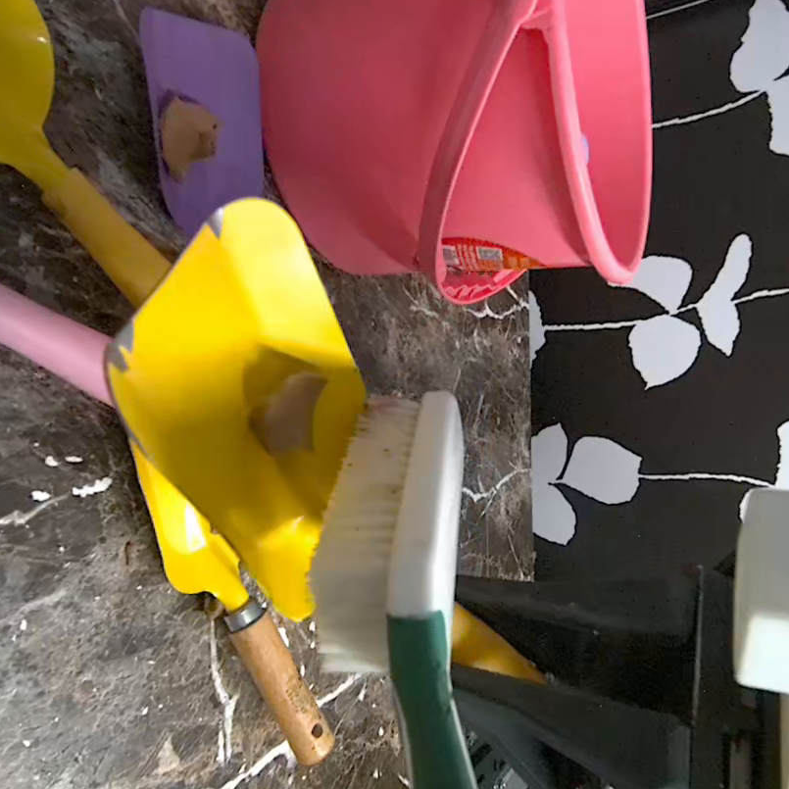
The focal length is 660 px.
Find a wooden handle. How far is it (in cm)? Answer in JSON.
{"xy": [261, 649], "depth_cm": 32.7}
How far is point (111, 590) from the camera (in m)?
0.281
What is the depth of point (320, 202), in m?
0.359
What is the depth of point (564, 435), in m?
0.830
